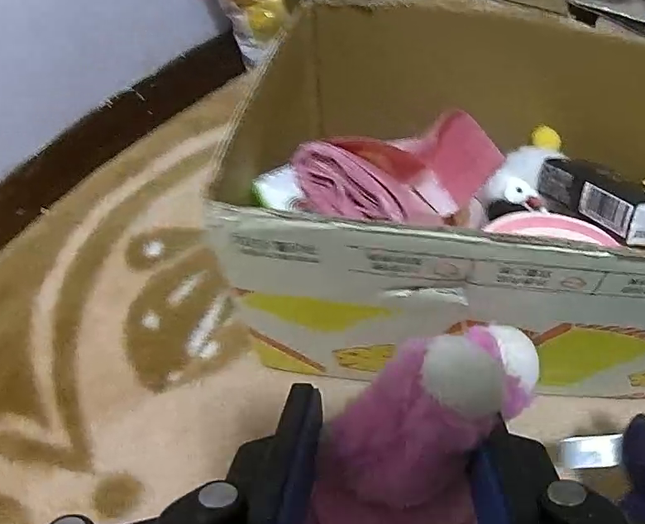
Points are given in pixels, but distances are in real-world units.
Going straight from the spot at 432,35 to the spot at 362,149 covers 3.8 inches.
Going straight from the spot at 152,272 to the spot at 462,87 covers 7.6 inches.
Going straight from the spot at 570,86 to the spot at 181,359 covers 9.3 inches.
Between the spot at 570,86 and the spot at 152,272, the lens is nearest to the spot at 570,86.
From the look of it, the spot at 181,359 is 9.5 inches from the camera.
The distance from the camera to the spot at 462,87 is 9.4 inches.
